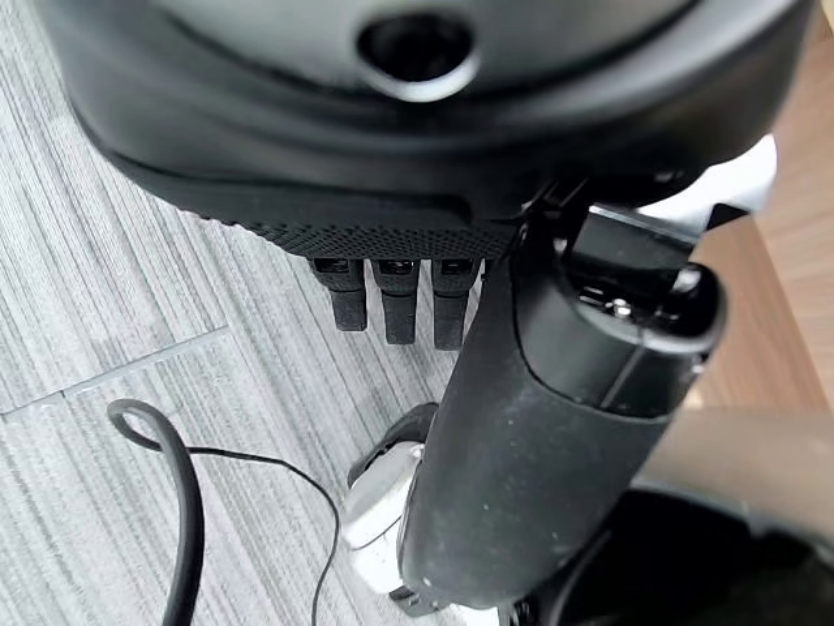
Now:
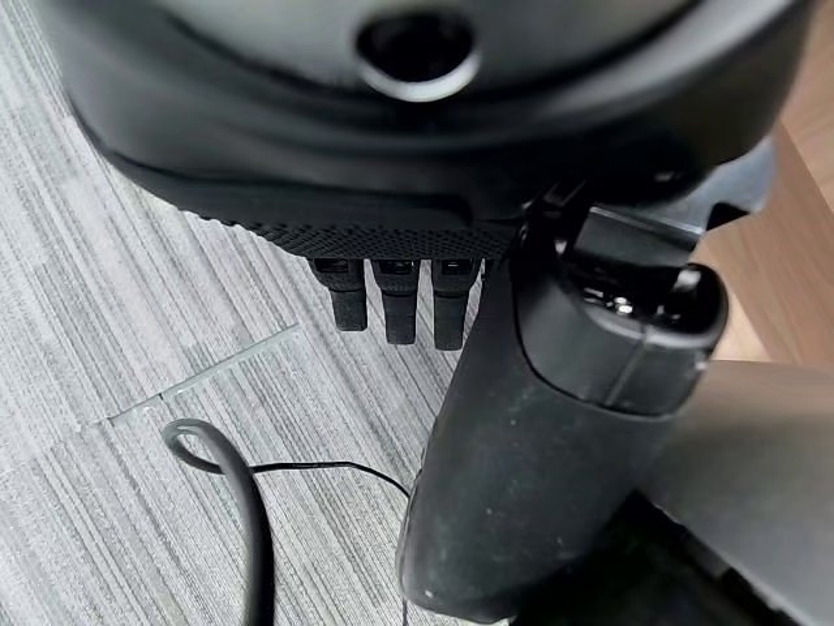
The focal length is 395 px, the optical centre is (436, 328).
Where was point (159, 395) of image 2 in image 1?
[61, 393]
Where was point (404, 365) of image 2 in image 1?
[342, 380]
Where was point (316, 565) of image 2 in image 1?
[225, 587]
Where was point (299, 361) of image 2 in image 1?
[224, 367]
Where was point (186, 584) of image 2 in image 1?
[79, 602]
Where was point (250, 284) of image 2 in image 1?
[177, 279]
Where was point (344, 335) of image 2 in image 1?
[279, 343]
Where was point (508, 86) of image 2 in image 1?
on the gripper
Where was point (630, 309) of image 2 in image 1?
on the gripper
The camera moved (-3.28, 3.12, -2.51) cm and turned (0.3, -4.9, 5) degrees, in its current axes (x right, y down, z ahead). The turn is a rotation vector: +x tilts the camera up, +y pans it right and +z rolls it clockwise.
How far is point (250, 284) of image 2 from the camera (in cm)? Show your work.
Match in image 1: (177, 279)
Lens distortion: small
Without the rotation = (177, 279) rotated by (-0.3, 4.9, -5) degrees = (220, 304)
Shift in x = 220 - 250 = -30 px
Pixels from centre = 220 - 436 = -216 px
Depth = (focal length · move right - pixels from centre · move ahead) / shift = (395 · (-3.28) - (-216) · (-2.51)) / (-30) = (-1295.6 - 542.16) / (-30) = -1837.76 / (-30) = 61.3 cm
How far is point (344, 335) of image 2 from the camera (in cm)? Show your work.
Match in image 1: (279, 343)
Lens distortion: small
Without the rotation = (279, 343) rotated by (-0.3, 4.9, -5) degrees = (319, 356)
Shift in x = 319 - 344 = -25 px
Pixels from centre = 319 - 436 = -117 px
Depth = (focal length · move right - pixels from centre · move ahead) / shift = (395 · (-3.28) - (-117) · (-2.51)) / (-25) = (-1295.6 - 293.67) / (-25) = -1589.27 / (-25) = 63.6 cm
